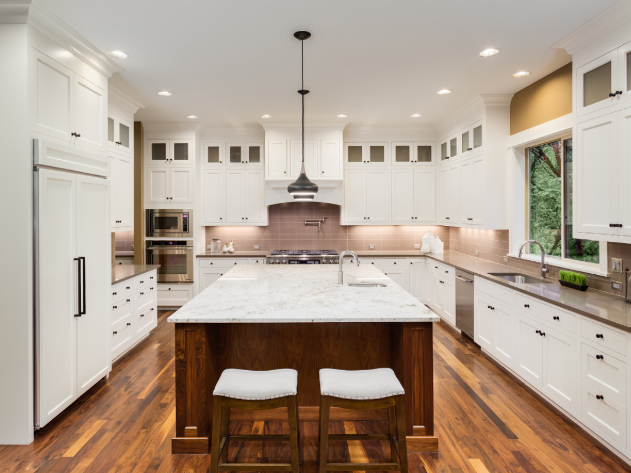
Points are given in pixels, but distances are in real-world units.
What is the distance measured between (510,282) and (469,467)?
181cm

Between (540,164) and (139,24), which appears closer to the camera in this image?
(139,24)

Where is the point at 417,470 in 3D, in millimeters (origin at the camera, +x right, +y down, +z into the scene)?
(571, 1304, 2135)

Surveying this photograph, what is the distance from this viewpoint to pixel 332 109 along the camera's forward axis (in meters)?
4.85

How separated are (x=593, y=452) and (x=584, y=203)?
5.51 feet

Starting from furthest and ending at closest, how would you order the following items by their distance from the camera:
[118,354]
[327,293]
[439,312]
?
1. [439,312]
2. [118,354]
3. [327,293]

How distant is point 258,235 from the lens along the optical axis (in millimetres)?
6222

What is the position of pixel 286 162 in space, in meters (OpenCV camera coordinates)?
(-0.42, -1.09, 5.68)

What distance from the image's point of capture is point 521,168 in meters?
4.23

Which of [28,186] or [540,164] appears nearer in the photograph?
[28,186]

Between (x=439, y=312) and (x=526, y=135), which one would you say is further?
(x=439, y=312)

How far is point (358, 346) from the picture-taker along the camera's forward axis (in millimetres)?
2598

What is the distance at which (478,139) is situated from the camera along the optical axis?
4.60 metres

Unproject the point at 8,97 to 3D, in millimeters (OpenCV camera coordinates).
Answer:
(-1865, -843, 2379)

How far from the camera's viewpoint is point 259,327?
260 cm

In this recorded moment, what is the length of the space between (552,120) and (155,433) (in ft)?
13.5

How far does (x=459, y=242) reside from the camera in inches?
230

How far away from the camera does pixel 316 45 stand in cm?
301

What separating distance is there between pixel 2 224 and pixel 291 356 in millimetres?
1967

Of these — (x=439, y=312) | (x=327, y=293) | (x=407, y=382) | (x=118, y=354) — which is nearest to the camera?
(x=407, y=382)

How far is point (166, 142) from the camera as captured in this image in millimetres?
5634

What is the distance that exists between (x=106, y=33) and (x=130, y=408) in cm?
275

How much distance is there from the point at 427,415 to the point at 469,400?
32.8 inches
